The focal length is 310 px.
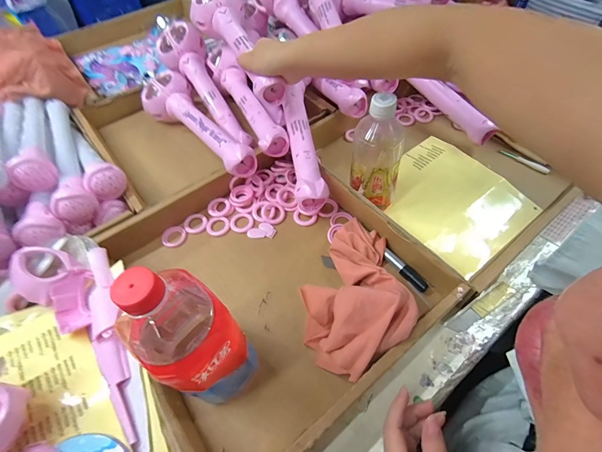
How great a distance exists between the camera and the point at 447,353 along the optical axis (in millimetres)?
380

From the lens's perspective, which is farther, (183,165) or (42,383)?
(183,165)

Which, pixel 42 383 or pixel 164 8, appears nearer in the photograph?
pixel 42 383

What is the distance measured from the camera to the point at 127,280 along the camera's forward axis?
8.22 inches

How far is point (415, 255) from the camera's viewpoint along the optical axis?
0.417 meters

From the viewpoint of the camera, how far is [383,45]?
1.026ft

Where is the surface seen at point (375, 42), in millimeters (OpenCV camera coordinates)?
(76, -186, 316)

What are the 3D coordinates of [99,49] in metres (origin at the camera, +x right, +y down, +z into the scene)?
(-0.534, -0.468, 0.825)

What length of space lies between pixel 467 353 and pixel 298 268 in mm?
240

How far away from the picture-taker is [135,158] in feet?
2.004

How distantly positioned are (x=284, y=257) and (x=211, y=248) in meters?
0.116

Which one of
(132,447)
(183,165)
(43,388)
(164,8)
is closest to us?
(132,447)

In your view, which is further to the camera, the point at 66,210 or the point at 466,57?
the point at 66,210

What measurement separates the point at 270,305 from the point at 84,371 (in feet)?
0.732

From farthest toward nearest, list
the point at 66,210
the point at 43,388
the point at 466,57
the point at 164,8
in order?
1. the point at 164,8
2. the point at 66,210
3. the point at 43,388
4. the point at 466,57

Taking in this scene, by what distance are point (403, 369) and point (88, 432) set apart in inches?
13.59

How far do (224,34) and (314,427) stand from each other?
2.013 ft

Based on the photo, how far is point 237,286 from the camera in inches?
17.49

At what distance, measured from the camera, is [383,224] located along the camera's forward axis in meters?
0.438

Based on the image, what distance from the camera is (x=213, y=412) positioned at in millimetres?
353

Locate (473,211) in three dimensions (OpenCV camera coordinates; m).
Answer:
(0.263, -0.022, 0.474)

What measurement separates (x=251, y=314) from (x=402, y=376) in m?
0.203

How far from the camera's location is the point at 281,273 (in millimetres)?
452
